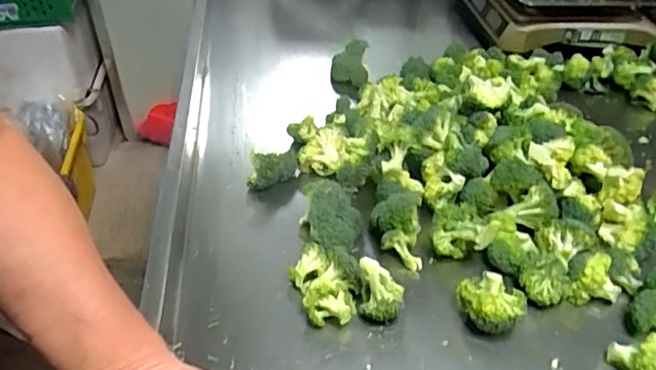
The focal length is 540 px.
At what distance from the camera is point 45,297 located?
0.336m

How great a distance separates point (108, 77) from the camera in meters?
1.821

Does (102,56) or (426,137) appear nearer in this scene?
(426,137)

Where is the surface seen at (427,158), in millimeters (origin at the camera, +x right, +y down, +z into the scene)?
(119, -31, 643)

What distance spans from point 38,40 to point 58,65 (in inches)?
3.32

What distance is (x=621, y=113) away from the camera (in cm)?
87.8

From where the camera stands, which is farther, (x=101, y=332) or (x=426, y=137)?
(x=426, y=137)

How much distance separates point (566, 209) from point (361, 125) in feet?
0.877

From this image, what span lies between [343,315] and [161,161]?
5.256ft

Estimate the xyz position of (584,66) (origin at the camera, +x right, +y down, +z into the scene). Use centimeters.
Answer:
(41.1, -18.9, 86.1)

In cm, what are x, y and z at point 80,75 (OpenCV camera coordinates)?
(-74.8, -32.9, 162.2)

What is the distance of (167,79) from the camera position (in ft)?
5.731

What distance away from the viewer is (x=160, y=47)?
1.680 meters

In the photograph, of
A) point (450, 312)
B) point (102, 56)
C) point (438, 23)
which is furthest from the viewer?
point (102, 56)

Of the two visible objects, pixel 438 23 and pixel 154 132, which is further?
pixel 154 132

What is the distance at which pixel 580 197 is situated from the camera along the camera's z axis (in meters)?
0.619

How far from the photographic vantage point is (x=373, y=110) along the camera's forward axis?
0.767 m

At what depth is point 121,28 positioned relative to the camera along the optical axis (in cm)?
168.1

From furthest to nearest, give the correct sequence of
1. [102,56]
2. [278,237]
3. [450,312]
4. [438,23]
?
[102,56], [438,23], [278,237], [450,312]

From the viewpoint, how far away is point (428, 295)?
555mm

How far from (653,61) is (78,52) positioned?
146.9 cm

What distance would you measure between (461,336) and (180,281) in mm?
298

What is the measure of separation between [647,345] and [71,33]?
1581 mm
